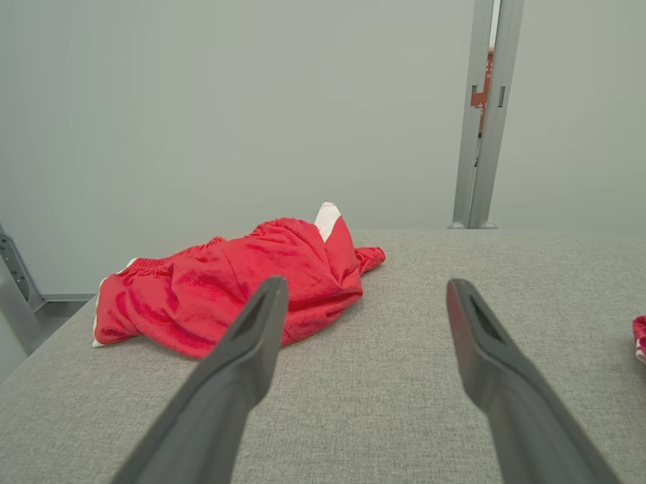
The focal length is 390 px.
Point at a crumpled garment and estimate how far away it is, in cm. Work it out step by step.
Location: (228, 290)
Endpoints: (93, 336), (382, 251)
Apparent size = √((382 − 93)² + (336 − 251)²) = 301 px
Real size ≈ 25.7 cm
Distance = focal length × real size ÷ apparent size = 390 × 25.7 ÷ 301 = 33.3 cm
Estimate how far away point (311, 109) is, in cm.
70.0
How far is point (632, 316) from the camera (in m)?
0.305
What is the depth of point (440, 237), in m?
0.446
